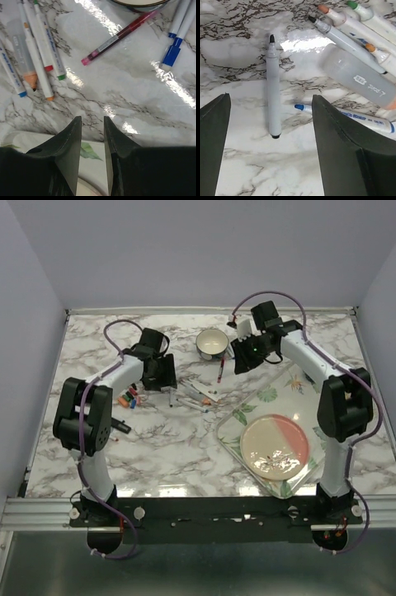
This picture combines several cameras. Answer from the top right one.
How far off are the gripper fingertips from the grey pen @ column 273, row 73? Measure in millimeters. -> ~31 mm
